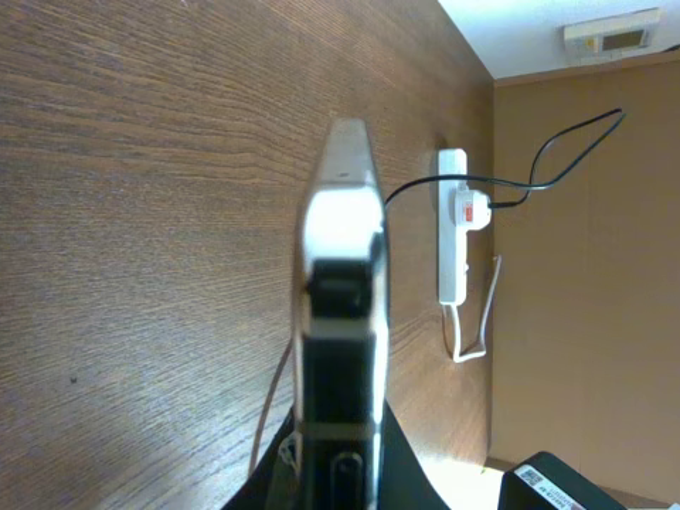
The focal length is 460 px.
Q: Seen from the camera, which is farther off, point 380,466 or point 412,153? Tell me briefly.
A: Point 412,153 is further.
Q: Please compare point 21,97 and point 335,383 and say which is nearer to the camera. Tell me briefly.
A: I'd say point 335,383.
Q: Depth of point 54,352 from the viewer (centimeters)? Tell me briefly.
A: About 17.4 cm from the camera.
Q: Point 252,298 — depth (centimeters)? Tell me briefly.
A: About 27.4 cm from the camera.
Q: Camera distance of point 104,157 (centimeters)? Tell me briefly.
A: It's roughly 19.0 cm from the lens.
